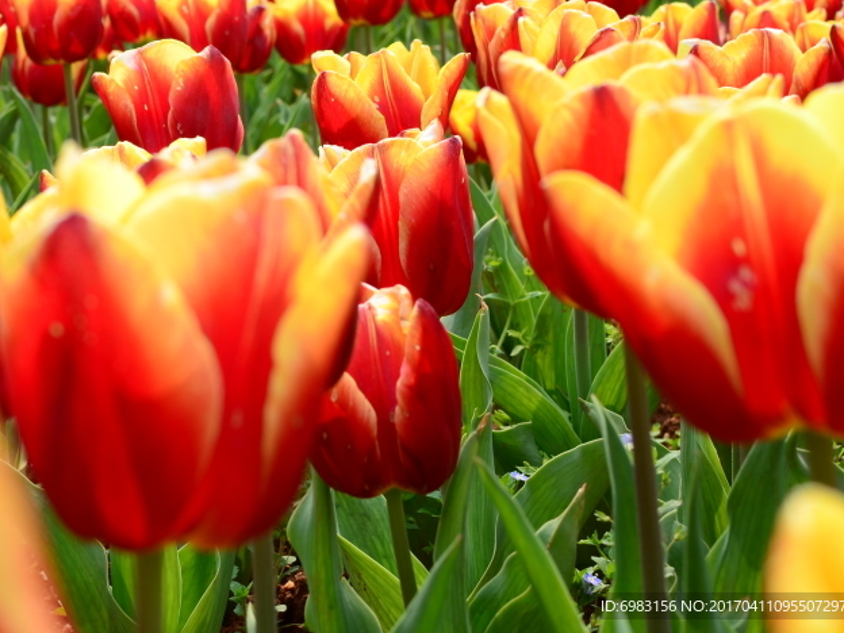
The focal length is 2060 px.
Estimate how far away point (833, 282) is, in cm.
40.0
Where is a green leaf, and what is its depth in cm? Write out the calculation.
Position in the image: (620, 507)
Edge pixels: (601, 402), (636, 626)
Size in the image = √((636 − 601)² + (626 − 402)²) = 227 px
True size ≈ 5.5 cm
Distance from the camera = focal length × true size / size in the image = 2060 × 5.5 / 227 = 49.9 cm
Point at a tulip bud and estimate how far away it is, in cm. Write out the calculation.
Position in the image: (391, 402)
Edge pixels: (378, 494), (407, 291)
Size in the image = √((407 − 378)² + (494 − 291)²) = 205 px
True size ≈ 5.2 cm
Distance from the camera = focal length × true size / size in the image = 2060 × 5.2 / 205 = 52.3 cm
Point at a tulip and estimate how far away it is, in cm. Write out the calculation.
Position in the image: (172, 348)
Edge pixels: (131, 548), (211, 165)
Size in the image = √((211 − 131)² + (548 − 165)²) = 391 px
True size ≈ 7.3 cm
Distance from the camera = focal length × true size / size in the image = 2060 × 7.3 / 391 = 38.5 cm
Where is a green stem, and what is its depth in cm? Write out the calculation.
Position in the image: (401, 543)
Edge pixels: (392, 488), (410, 601)
Size in the image = √((410 − 392)² + (601 − 488)²) = 114 px
True size ≈ 3.1 cm
Distance from the camera = focal length × true size / size in the image = 2060 × 3.1 / 114 = 56.0 cm
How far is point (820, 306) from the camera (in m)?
0.40
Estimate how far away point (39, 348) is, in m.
0.38
